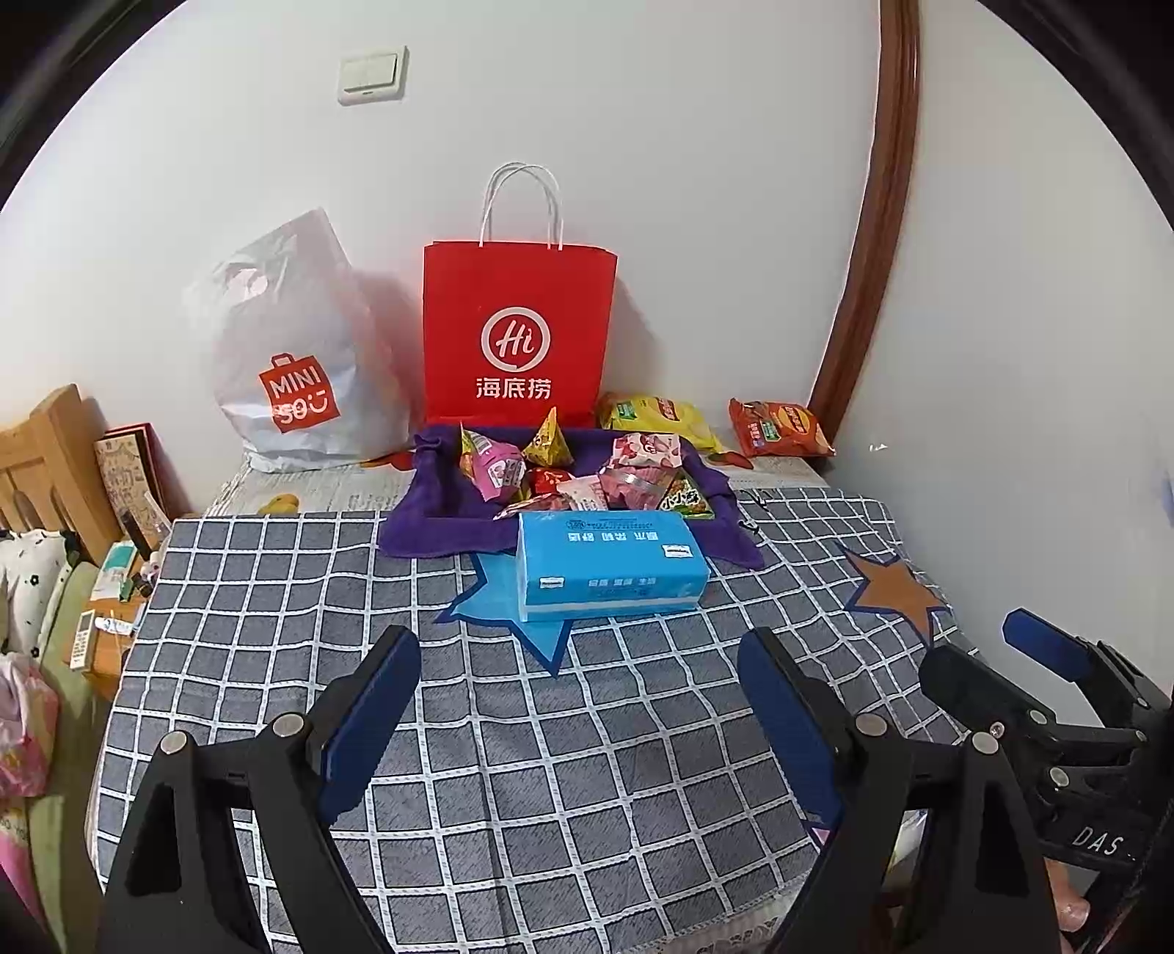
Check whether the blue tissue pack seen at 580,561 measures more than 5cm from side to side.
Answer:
Yes
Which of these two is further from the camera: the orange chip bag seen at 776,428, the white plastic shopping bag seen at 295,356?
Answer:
The orange chip bag
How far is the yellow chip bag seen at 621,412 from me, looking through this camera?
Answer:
64.1cm
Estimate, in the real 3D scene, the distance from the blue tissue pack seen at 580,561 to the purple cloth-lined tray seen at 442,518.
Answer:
16.1cm
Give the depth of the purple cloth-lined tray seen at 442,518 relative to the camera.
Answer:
43.7cm
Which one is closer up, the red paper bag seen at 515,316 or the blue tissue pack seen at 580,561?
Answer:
The blue tissue pack
